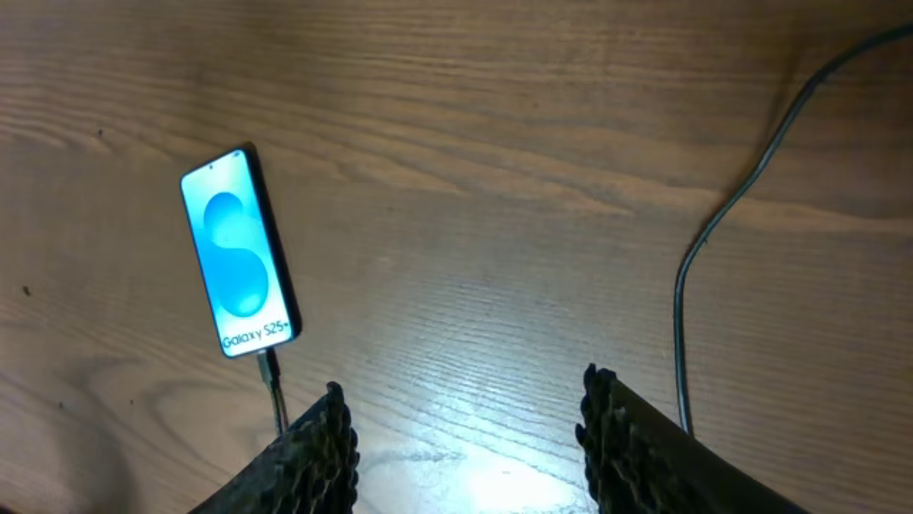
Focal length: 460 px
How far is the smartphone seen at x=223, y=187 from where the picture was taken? about 0.369 m
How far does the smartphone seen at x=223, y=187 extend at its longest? about 0.154 m
